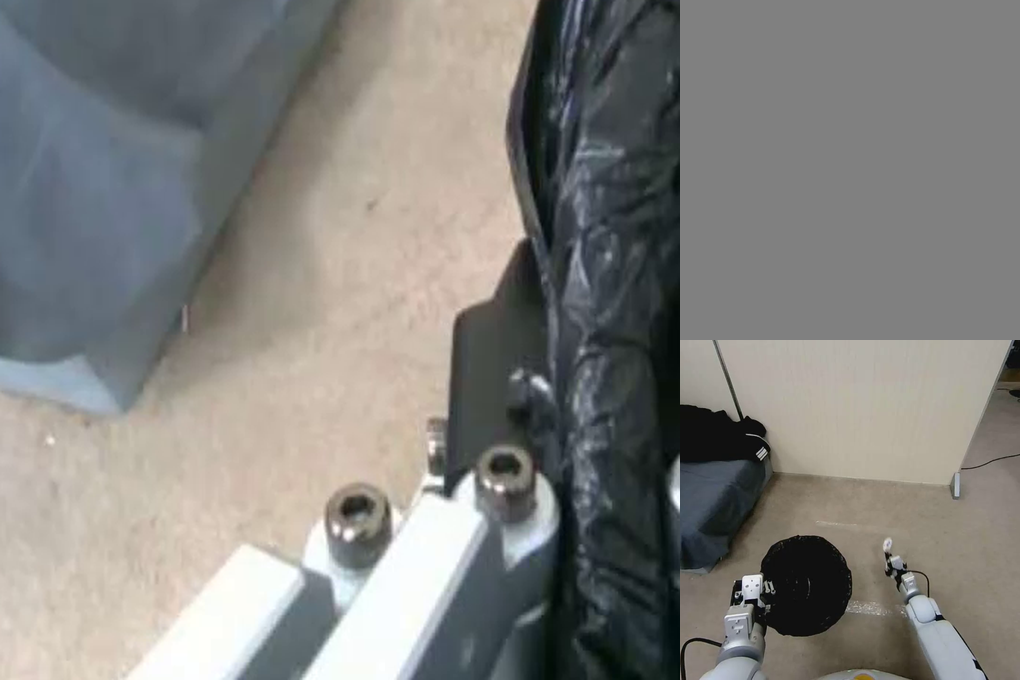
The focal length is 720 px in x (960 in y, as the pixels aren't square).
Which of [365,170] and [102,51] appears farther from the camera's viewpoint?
[365,170]

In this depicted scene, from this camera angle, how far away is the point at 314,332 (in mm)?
607

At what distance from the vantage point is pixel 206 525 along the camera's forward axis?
552 millimetres

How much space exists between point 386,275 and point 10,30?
303 mm

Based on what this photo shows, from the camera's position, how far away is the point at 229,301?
65.4 centimetres

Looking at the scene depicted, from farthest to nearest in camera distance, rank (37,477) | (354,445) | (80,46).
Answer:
(37,477) > (354,445) > (80,46)

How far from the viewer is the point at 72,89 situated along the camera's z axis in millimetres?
439

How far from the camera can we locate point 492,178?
0.63m

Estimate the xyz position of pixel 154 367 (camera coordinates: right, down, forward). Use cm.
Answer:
(-15.1, 1.7, 64.3)

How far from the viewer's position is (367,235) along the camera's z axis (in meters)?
0.64

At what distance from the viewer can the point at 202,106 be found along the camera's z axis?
1.798ft

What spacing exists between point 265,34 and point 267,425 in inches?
9.35

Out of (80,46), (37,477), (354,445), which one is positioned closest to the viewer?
(80,46)

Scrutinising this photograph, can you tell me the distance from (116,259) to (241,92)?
178 millimetres

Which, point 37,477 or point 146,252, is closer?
point 146,252

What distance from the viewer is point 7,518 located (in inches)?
24.09

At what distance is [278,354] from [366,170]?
0.17m

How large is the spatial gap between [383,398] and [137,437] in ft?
0.65

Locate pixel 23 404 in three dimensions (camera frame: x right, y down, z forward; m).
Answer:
(-0.261, 0.040, 0.665)

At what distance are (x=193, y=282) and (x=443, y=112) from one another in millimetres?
259

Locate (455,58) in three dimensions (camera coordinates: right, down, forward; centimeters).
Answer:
(11.8, -21.6, 72.3)

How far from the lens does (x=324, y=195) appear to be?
68.3 centimetres

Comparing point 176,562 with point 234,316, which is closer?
point 176,562
